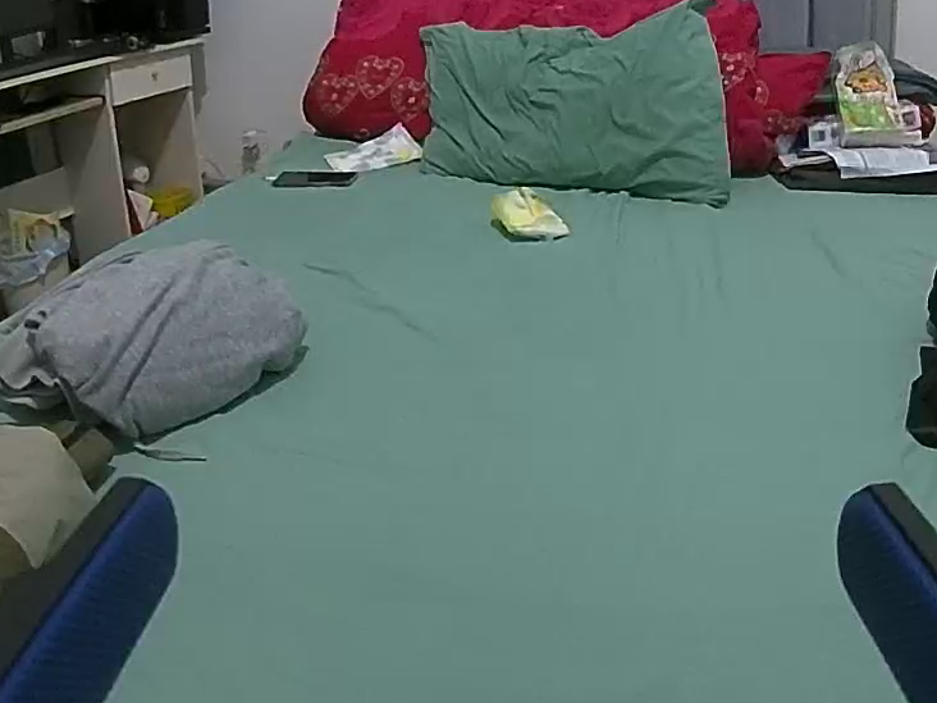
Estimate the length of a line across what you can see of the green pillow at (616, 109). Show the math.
Physical size: about 58.6 cm
Edge pixels: (433, 125), (722, 100)
Size in the image = sqrt((722 - 433)^2 + (125 - 100)^2) = 290 px
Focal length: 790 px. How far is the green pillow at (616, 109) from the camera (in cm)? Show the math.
Depth = focal length * physical size / size in the image = 790 * 58.6 / 290 = 159.6 cm
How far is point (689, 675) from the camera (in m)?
0.48
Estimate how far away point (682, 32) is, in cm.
146.7
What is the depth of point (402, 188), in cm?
148.6
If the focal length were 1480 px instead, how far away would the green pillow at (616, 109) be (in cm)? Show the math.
Depth = focal length * physical size / size in the image = 1480 * 58.6 / 290 = 299.1 cm
